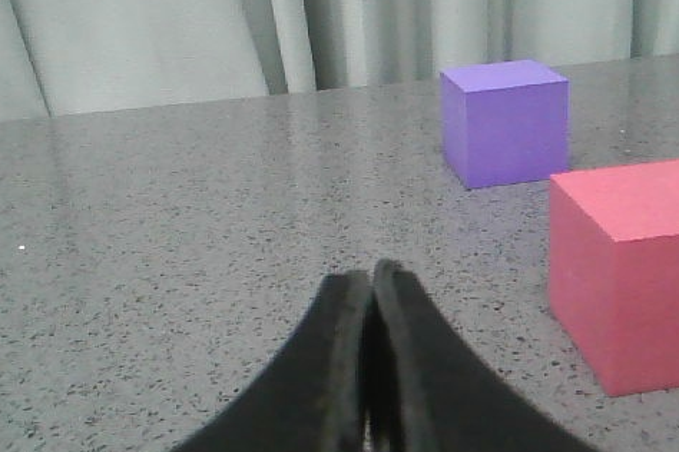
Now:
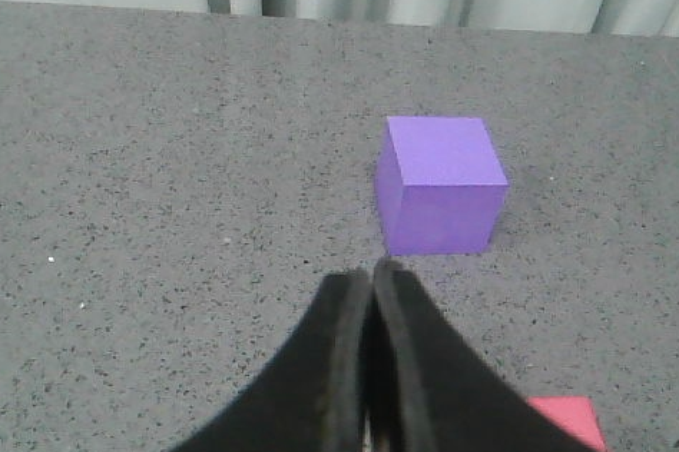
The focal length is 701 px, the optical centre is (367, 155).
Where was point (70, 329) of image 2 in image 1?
[156, 266]
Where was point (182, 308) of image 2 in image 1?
[265, 242]
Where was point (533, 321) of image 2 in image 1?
hidden
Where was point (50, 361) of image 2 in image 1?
[137, 286]
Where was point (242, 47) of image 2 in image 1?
[302, 105]
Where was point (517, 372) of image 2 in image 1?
hidden
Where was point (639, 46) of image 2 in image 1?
out of view
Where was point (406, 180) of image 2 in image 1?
[466, 88]
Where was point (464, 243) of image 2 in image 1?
[544, 164]
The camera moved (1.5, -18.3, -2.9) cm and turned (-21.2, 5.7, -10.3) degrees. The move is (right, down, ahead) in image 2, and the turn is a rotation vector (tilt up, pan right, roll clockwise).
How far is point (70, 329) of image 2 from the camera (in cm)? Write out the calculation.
Same point in image 1: (156, 266)
Lens distortion: small
Corrected for the turn = (156, 266) rotated by (21.2, -5.7, 10.3) degrees = (78, -45)
Parallax in y = -45 - 329 = -374 px
Pixels from centre = -45 - 155 = -200 px
Depth = (focal length * move down - pixels from centre * move ahead) / parallax = (701 * (-18.3) - (-200) * (-2.9)) / (-374) = (-12828.3 - 580) / (-374) = -13408.3 / (-374) = 35.9 cm
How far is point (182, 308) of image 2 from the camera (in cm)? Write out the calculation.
Same point in image 1: (265, 242)
Lens distortion: small
Corrected for the turn = (265, 242) rotated by (21.2, -5.7, 10.3) degrees = (198, -49)
Parallax in y = -49 - 308 = -357 px
Pixels from centre = -49 - 155 = -204 px
Depth = (focal length * move down - pixels from centre * move ahead) / parallax = (701 * (-18.3) - (-204) * (-2.9)) / (-357) = (-12828.3 - 591.6) / (-357) = -13419.9 / (-357) = 37.6 cm
